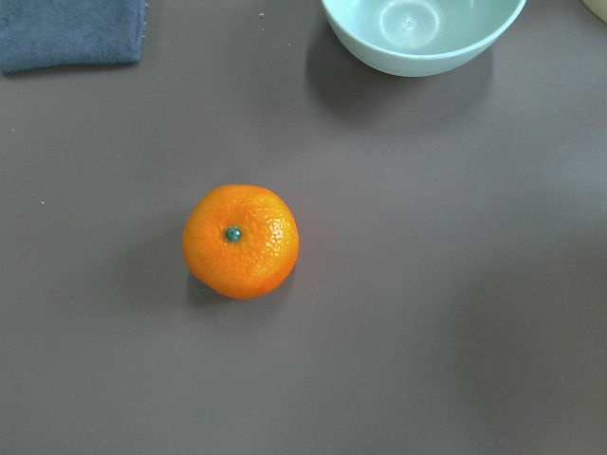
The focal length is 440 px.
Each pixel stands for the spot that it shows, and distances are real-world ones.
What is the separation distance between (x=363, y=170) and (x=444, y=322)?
0.380 feet

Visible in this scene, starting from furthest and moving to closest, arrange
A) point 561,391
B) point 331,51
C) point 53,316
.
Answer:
1. point 331,51
2. point 53,316
3. point 561,391

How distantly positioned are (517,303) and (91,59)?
0.35 m

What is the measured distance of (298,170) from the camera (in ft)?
1.03

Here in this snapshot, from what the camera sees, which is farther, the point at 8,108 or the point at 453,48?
the point at 8,108

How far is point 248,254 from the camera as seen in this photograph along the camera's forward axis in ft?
0.81

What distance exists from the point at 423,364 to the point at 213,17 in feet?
0.99

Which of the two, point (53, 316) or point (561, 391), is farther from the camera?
point (53, 316)

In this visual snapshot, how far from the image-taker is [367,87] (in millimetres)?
323

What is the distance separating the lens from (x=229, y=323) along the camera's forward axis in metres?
0.29

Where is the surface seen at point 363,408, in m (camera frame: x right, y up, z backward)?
(0.037, -0.114, -0.275)

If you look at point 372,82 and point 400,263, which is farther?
point 372,82

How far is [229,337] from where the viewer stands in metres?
0.29

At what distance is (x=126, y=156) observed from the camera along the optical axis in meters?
0.33

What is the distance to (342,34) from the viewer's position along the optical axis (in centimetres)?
28.0

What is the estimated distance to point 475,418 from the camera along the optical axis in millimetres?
269

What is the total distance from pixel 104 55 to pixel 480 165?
0.29 metres

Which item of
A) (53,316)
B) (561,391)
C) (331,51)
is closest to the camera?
(561,391)

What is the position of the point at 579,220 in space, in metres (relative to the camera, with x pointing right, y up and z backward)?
(0.182, 0.004, -0.289)

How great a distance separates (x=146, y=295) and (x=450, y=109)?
0.25 metres

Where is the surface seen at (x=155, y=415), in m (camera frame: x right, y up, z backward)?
(-0.097, -0.123, -0.284)

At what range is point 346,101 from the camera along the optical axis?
1.055ft

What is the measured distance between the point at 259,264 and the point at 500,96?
211 mm
